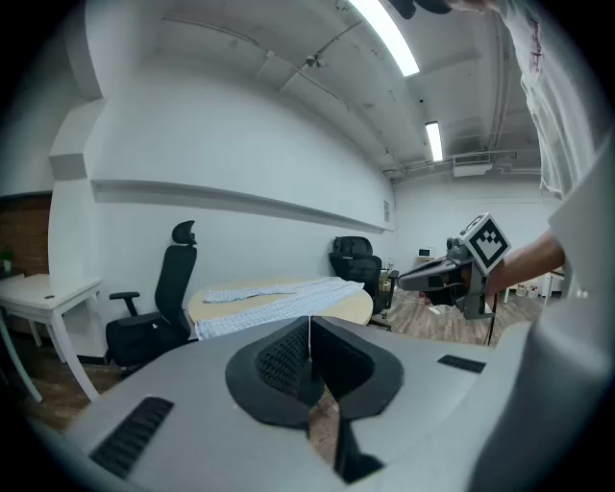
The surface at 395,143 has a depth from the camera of 8 ft.
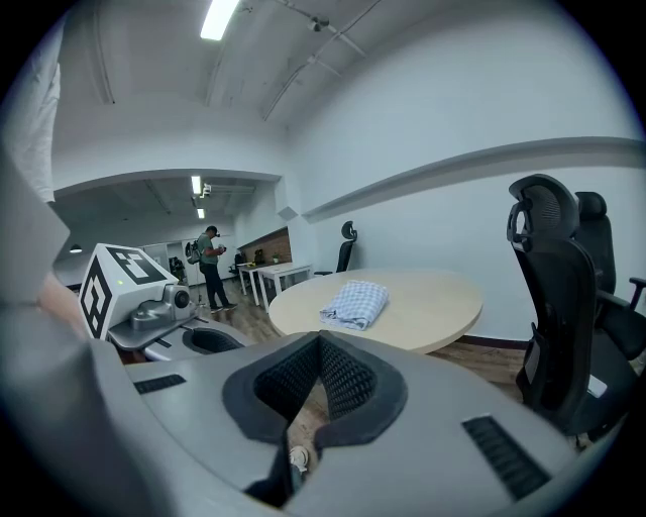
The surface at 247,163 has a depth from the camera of 6 ft.
